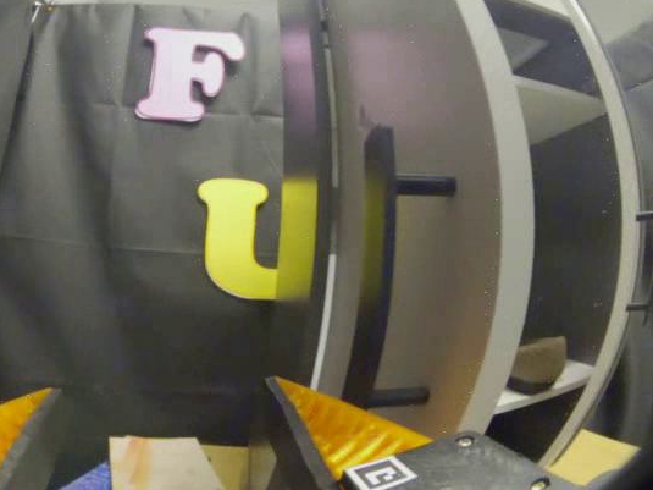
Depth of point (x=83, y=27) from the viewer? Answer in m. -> approx. 0.806 metres
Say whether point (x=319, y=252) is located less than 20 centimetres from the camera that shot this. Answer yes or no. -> no
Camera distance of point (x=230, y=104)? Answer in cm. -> approx. 100.7 centimetres
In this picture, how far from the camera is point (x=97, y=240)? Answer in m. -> approx. 0.810 metres
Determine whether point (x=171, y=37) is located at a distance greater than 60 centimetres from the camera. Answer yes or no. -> yes
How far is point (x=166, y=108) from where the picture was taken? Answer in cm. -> approx. 92.8 centimetres
